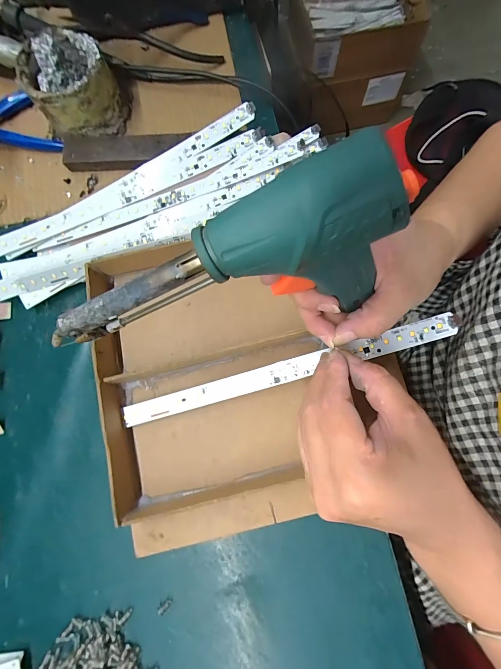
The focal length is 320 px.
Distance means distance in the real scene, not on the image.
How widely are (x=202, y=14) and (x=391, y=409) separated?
18.56 inches

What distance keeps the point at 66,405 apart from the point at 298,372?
21.9cm

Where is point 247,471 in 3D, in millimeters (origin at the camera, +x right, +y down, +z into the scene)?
(-1, 118, 274)

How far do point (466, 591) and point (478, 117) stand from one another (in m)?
0.734

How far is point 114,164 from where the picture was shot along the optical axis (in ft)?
1.102

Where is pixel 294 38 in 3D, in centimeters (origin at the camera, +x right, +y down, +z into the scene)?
(12.2, -79.8, 84.0)

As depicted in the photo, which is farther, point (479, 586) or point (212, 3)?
point (212, 3)

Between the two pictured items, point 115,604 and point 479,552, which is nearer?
point 479,552

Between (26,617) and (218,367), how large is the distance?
0.252m

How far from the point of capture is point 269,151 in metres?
0.298

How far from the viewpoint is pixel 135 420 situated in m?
0.285

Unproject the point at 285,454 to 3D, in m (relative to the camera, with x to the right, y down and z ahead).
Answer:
(0.031, 0.103, 0.274)

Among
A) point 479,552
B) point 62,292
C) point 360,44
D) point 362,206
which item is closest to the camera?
point 362,206

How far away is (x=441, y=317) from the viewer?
232mm

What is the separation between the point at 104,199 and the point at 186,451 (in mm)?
257

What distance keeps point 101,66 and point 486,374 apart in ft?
1.394

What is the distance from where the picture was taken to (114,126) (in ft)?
1.121

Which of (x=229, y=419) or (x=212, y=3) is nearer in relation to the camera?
(x=229, y=419)

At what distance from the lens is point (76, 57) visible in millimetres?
332

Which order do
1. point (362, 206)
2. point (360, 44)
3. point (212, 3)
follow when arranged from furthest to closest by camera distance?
point (360, 44), point (212, 3), point (362, 206)

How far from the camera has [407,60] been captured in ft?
3.193

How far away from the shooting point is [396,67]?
38.89 inches

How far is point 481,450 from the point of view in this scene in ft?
0.748
